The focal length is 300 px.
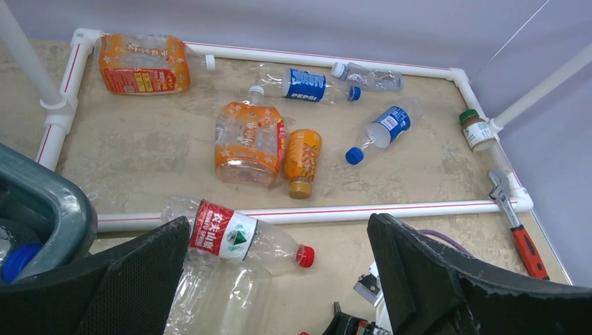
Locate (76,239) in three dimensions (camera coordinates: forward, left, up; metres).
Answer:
(0.119, 0.089, -0.028)

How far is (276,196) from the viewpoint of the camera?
0.528 m

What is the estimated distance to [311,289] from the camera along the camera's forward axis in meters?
0.467

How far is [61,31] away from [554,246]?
1.114 m

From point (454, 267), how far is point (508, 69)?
889 mm

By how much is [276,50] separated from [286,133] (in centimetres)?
21.7

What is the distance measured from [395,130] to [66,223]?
571mm

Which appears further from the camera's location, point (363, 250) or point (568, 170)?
point (568, 170)

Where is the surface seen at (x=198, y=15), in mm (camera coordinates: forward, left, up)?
(587, 199, 300)

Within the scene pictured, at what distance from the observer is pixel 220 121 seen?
1.698 feet

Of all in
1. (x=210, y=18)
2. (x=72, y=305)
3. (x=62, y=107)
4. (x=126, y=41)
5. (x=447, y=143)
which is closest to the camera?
(x=72, y=305)

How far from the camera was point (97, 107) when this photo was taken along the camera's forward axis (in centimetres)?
52.5

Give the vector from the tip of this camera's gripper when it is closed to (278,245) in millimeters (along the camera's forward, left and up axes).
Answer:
(297, 25, -89)

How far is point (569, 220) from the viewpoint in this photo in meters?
0.637

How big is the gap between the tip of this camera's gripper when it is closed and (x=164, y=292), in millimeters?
60

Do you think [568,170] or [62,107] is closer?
[62,107]

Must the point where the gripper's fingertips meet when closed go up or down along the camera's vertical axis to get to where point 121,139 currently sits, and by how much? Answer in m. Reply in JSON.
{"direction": "up", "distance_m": 0.075}

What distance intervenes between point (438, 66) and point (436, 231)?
473mm

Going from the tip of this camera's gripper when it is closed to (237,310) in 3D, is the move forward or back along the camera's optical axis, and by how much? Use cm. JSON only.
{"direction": "forward", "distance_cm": 24.1}

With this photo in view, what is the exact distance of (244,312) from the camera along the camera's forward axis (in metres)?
0.391

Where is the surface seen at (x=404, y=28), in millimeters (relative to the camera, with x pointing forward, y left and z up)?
(687, -240, 321)

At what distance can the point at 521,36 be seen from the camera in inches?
28.80

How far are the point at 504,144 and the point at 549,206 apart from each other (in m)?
0.186

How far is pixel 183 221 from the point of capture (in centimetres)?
13.7

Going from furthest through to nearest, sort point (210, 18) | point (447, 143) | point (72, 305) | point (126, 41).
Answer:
1. point (447, 143)
2. point (210, 18)
3. point (126, 41)
4. point (72, 305)

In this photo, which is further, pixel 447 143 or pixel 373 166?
pixel 447 143

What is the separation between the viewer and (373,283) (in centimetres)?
36.0
